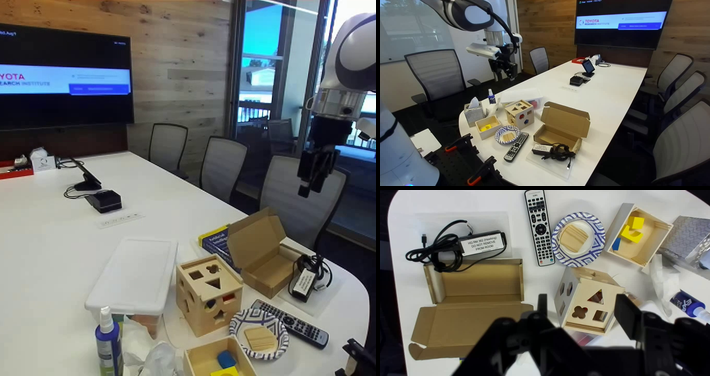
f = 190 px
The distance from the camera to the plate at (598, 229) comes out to 52.4 centimeters.
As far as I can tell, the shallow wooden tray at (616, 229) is 51.9 centimeters from the camera.
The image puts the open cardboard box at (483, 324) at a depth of 51.6 centimeters.
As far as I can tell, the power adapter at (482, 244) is 47.1 centimeters from the camera.
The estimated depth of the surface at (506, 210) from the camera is 50.5 centimeters.
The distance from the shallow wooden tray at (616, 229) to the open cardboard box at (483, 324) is 44.8 centimeters.
